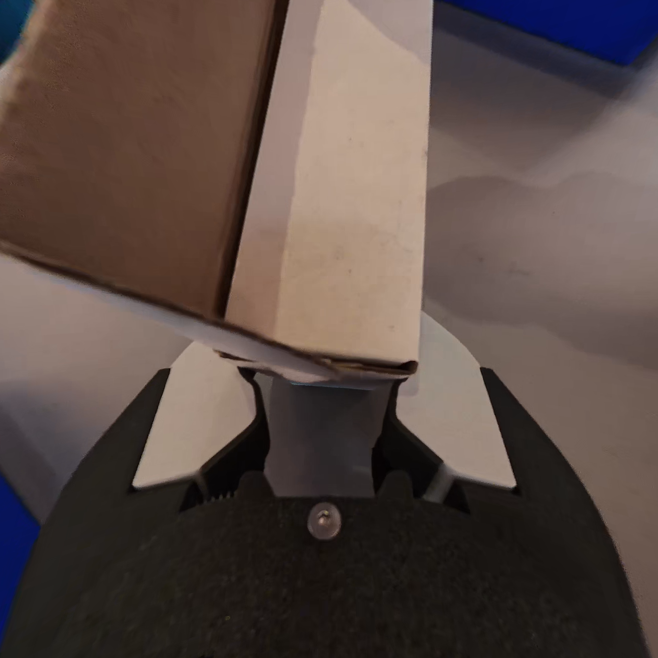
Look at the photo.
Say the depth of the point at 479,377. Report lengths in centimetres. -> 8.5cm
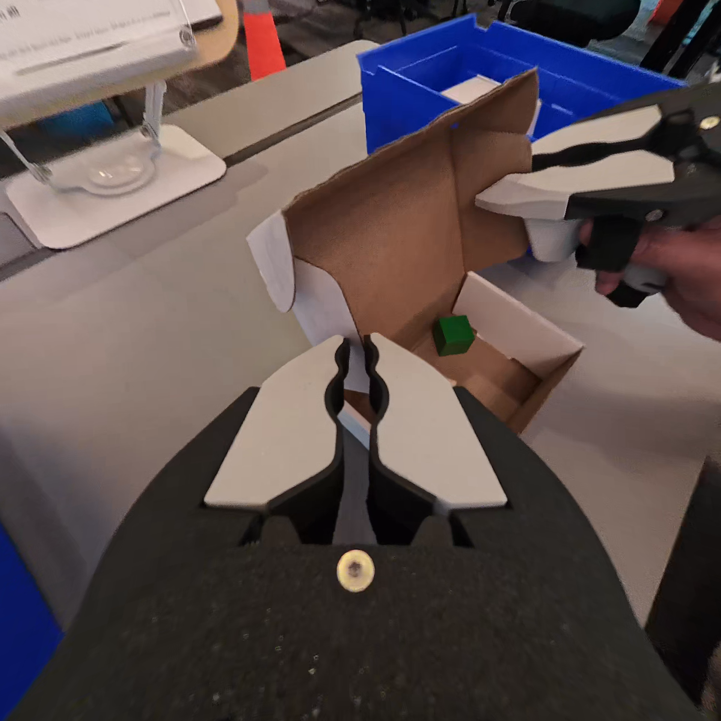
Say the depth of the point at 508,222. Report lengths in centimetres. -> 20.3cm
